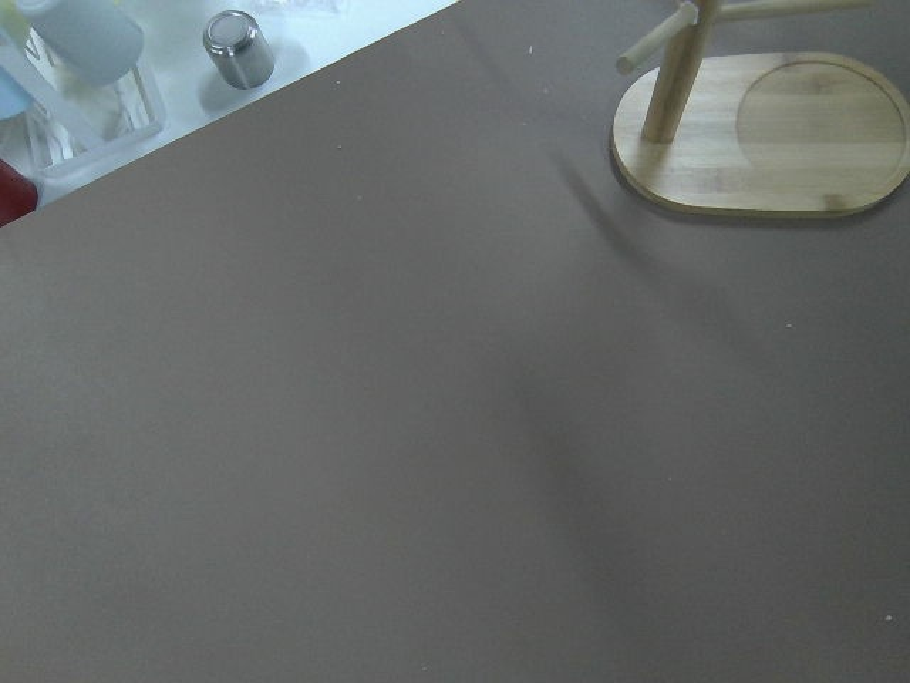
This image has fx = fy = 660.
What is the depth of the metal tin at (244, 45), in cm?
64.8
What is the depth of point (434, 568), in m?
0.429
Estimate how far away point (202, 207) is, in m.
0.528
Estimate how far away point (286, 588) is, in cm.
43.4
